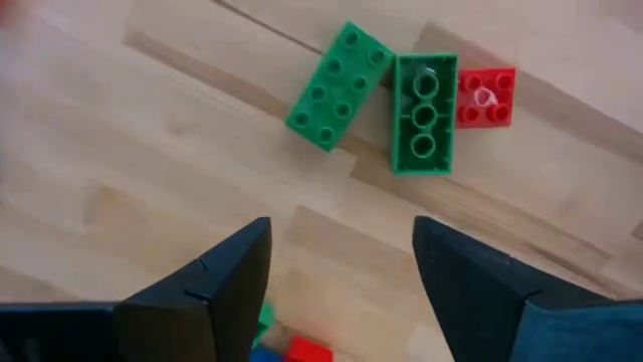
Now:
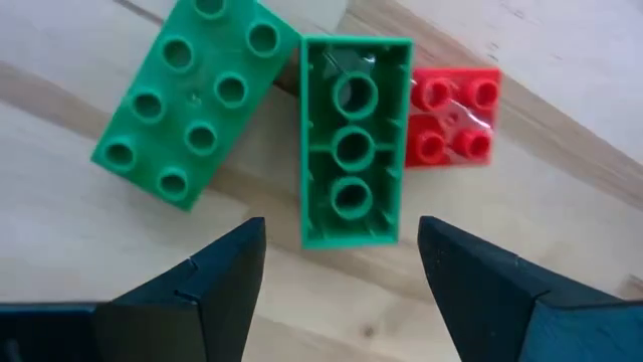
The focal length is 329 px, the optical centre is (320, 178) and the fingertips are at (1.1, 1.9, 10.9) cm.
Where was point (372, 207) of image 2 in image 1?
[435, 151]
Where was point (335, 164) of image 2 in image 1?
[413, 125]
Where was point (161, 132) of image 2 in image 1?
[322, 107]
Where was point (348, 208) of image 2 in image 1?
[421, 151]
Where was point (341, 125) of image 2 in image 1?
[417, 102]
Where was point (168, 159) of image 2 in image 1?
[325, 122]
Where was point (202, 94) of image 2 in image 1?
[344, 87]
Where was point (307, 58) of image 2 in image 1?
[399, 66]
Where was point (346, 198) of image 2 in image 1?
[420, 146]
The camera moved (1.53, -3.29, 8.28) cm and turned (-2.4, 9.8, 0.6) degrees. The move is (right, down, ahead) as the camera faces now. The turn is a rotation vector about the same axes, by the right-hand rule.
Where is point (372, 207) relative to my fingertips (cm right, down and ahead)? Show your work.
In image 1: (435, 151)
Lens distortion: small
Corrected for the turn = (435, 151) rotated by (2.4, -9.8, -0.6) degrees = (375, 138)
Disparity in y = 138 - 207 = -69 px
Pixels from centre = 138 - 178 = -40 px
Depth = (focal length · move down - pixels from centre · move ahead) / disparity = (329 · (-3.29) - (-40) · 8.28) / (-69) = (-1082.41 - (-331.2)) / (-69) = -751.21 / (-69) = 10.9 cm
Right of the camera = (x - centre x) · depth / focal length = (372 - 320) · 10.9 / 329 = 1.7 cm
Down from the camera = (y - centre y) · depth / focal length = (207 - 178) · 10.9 / 329 = 1.0 cm
Offset = (right, down, depth) - fingertips = (1.7, 1.0, 10.9) - (1.1, 1.9, 10.9) = (0.6, -0.9, 0.0) cm
Between the fingers? yes
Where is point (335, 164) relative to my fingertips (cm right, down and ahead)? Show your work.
In image 1: (413, 125)
Lens distortion: small
Corrected for the turn = (413, 125) rotated by (2.4, -9.8, -0.6) degrees = (354, 112)
Disparity in y = 112 - 164 = -52 px
Pixels from centre = 112 - 178 = -66 px
Depth = (focal length · move down - pixels from centre · move ahead) / disparity = (329 · (-3.29) - (-66) · 8.28) / (-52) = (-1082.41 - (-546.48)) / (-52) = -535.93 / (-52) = 10.3 cm
Right of the camera = (x - centre x) · depth / focal length = (335 - 320) · 10.3 / 329 = 0.5 cm
Down from the camera = (y - centre y) · depth / focal length = (164 - 178) · 10.3 / 329 = -0.4 cm
Offset = (right, down, depth) - fingertips = (0.5, -0.4, 10.3) - (1.1, 1.9, 10.9) = (-0.6, -2.3, -0.6) cm
Between the fingers? no
